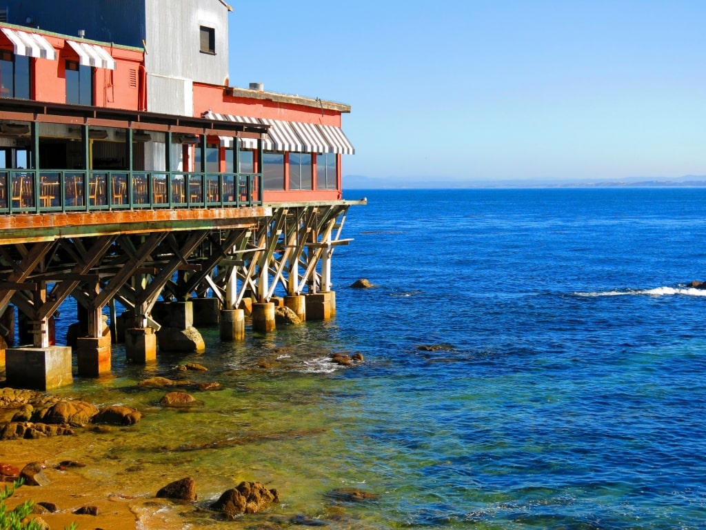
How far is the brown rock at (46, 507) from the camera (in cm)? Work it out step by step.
Endpoints: (36, 507), (57, 507)
True span ≈ 37.1 cm
Apparent span = 57 - 36 = 21 px
Focal length ≈ 940 px
Depth = focal length × true span / apparent span = 940 × 37.1 / 21 = 1660.7 cm
